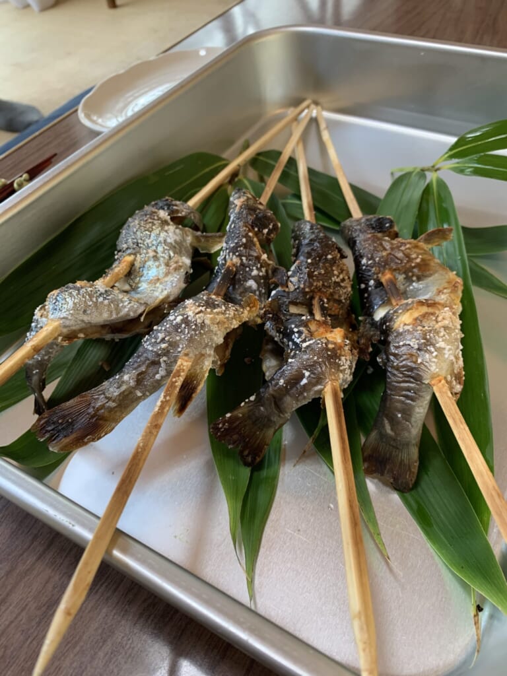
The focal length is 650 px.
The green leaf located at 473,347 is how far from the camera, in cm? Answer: 35 cm
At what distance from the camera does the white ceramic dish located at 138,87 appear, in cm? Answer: 58 cm
